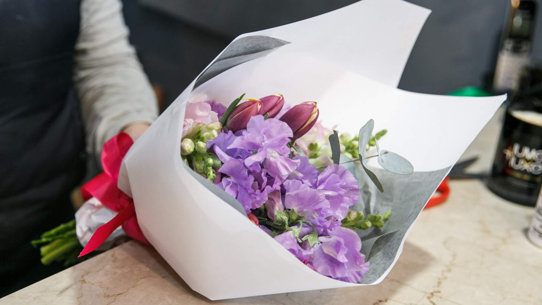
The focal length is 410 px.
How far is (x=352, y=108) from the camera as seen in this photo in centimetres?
51

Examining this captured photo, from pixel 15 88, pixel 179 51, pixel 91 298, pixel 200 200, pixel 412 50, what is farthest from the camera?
pixel 179 51

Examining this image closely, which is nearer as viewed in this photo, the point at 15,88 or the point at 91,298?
the point at 91,298

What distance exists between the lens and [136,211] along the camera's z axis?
0.44 m

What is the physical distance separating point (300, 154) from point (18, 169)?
531 millimetres

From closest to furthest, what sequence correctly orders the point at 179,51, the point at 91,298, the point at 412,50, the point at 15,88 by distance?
the point at 91,298 → the point at 15,88 → the point at 412,50 → the point at 179,51

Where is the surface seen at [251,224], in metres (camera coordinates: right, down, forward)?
(-0.02, 0.06, 0.33)

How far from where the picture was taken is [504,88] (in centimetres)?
112

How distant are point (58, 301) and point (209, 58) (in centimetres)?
163

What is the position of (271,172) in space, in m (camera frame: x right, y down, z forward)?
(0.00, 0.02, 0.37)

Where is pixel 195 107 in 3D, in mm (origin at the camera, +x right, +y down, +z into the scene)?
(-74, -44, 397)

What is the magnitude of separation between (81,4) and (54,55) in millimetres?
130

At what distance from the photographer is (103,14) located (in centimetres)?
85

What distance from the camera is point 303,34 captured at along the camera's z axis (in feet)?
1.37

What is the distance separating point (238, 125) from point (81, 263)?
0.26 metres

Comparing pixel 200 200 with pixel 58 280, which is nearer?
pixel 200 200

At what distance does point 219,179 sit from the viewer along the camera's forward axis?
0.39 meters

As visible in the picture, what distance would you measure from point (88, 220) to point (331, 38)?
379 mm

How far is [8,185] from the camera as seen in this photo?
69 cm

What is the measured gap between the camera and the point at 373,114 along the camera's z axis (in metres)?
0.51

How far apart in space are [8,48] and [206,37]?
52.4 inches

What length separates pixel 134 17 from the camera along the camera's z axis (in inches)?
86.9

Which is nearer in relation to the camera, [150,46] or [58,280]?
[58,280]
